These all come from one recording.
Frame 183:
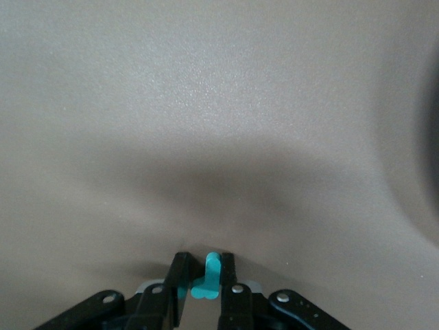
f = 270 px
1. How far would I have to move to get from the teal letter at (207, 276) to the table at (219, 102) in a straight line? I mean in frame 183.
9.7 centimeters
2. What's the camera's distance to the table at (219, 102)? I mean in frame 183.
14.6 centimeters
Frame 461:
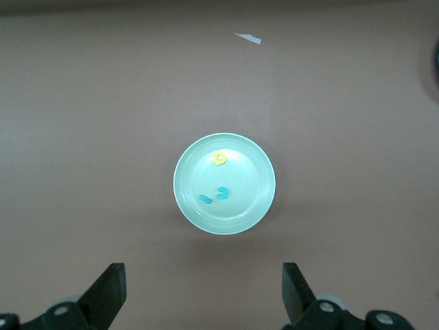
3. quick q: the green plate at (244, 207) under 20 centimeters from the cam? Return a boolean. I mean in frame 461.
False
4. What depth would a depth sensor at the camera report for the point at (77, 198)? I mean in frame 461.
55.4 centimeters
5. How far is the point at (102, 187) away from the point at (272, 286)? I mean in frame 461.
40.5 centimeters
